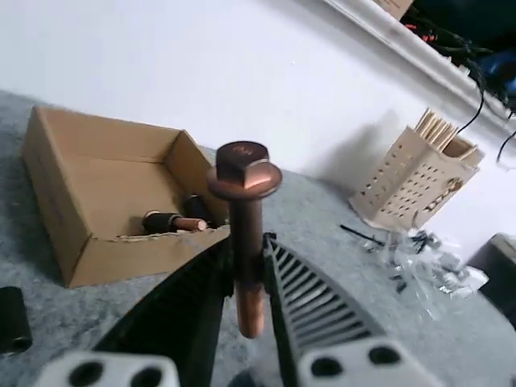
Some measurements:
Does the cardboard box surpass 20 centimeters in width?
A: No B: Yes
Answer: A
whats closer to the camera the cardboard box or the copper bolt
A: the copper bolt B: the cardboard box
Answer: A
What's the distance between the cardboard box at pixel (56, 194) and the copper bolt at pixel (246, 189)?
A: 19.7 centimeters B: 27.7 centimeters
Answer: A
